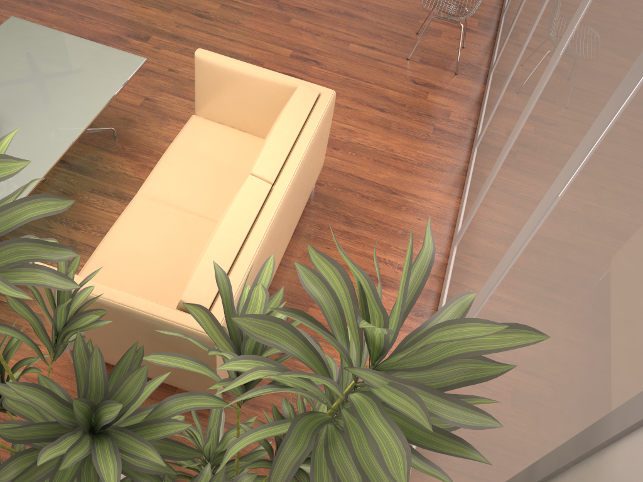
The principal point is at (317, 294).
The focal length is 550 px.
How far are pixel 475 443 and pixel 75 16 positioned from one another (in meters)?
4.66

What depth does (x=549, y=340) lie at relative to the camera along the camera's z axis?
148cm

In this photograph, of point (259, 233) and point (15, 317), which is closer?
point (259, 233)

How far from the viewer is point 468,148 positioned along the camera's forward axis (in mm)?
4327

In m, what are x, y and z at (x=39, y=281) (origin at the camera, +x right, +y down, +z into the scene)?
(-0.72, -0.03, 1.44)

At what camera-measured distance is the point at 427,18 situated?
195 inches

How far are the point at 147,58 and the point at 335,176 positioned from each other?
6.10ft

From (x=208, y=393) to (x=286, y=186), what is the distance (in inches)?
53.4

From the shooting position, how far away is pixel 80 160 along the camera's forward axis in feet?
12.2

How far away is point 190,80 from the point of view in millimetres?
4331

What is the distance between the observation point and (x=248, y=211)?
2571 millimetres

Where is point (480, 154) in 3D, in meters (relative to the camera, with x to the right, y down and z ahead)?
(1.13, -0.98, 3.86)

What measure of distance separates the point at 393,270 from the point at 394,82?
1987mm

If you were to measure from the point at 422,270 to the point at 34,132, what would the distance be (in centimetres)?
271

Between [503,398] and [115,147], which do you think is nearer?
[503,398]

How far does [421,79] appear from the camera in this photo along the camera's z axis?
4.75 metres

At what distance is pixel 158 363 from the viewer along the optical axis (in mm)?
1655

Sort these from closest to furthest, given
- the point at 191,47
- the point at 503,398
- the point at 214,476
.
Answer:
the point at 214,476 < the point at 503,398 < the point at 191,47

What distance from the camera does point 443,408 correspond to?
1088 millimetres

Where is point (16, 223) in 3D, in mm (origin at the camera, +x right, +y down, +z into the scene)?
(-746, -176, 1375)

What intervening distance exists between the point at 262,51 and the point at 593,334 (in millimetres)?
4186

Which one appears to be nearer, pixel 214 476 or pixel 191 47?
pixel 214 476

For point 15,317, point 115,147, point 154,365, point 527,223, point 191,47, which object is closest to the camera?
point 527,223
